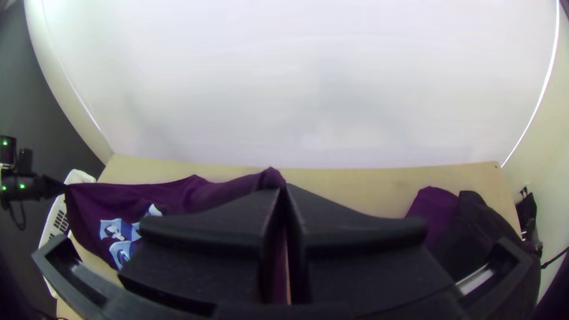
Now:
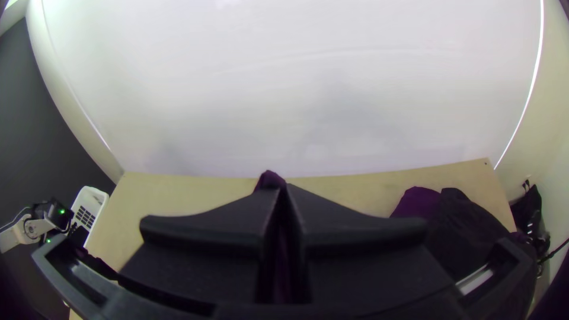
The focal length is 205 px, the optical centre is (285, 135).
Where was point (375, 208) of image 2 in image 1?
[385, 208]
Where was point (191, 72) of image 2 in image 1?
[188, 46]
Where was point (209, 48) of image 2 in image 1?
[209, 20]
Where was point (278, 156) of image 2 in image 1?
[277, 143]
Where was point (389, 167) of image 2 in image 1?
[395, 162]
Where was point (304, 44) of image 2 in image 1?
[318, 20]
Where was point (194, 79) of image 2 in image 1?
[190, 54]
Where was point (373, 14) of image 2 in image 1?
out of view
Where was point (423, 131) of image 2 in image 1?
[434, 127]
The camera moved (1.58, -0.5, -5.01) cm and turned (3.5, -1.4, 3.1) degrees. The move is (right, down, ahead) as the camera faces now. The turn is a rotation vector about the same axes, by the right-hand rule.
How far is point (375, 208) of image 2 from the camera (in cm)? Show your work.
Same point in image 1: (385, 208)
Lens distortion: too large to triangulate
Depth ≈ 35.1 cm
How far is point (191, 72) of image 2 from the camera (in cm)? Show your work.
Same point in image 1: (188, 46)
Lens distortion: too large to triangulate
Depth ≈ 44.6 cm
